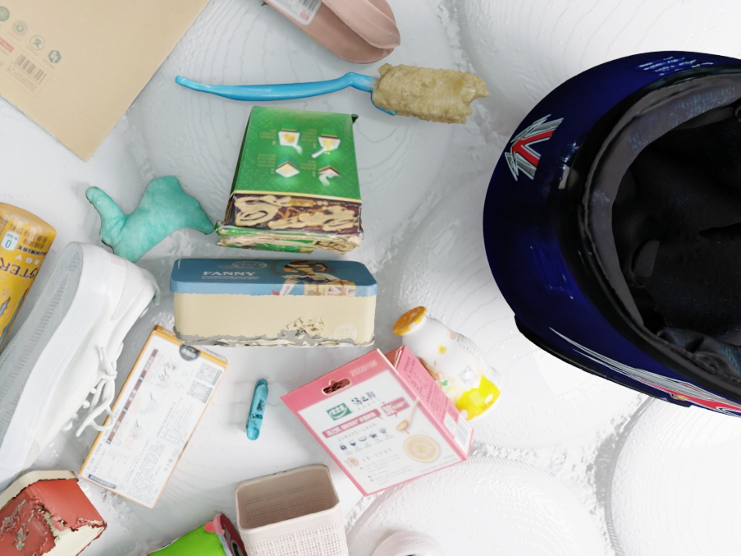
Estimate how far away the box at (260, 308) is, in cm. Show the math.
Opposite edges: (172, 299), (377, 299)
Actual size ≈ 17.2 cm
Apparent size = 377 - 172 = 205 px
Focal length ≈ 750 px
Distance from the camera = focal length * actual size / apparent size = 750 * 17.2 / 205 = 62.9 cm
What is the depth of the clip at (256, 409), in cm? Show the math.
Opposite edges: (263, 378), (250, 440)
Actual size ≈ 5.8 cm
Apparent size = sqrt((263 - 250)^2 + (440 - 378)^2) = 63 px
Distance from the camera = focal length * actual size / apparent size = 750 * 5.8 / 63 = 69.0 cm
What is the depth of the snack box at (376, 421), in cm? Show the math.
Opposite edges: (281, 398), (467, 455)
Actual size ≈ 17.0 cm
Apparent size = sqrt((467 - 281)^2 + (455 - 398)^2) = 195 px
Distance from the camera = focal length * actual size / apparent size = 750 * 17.0 / 195 = 65.4 cm
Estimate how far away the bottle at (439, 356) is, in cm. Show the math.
Opposite edges: (409, 309), (491, 406)
Actual size ≈ 11.2 cm
Apparent size = sqrt((491 - 409)^2 + (406 - 309)^2) = 127 px
Distance from the camera = focal length * actual size / apparent size = 750 * 11.2 / 127 = 66.1 cm
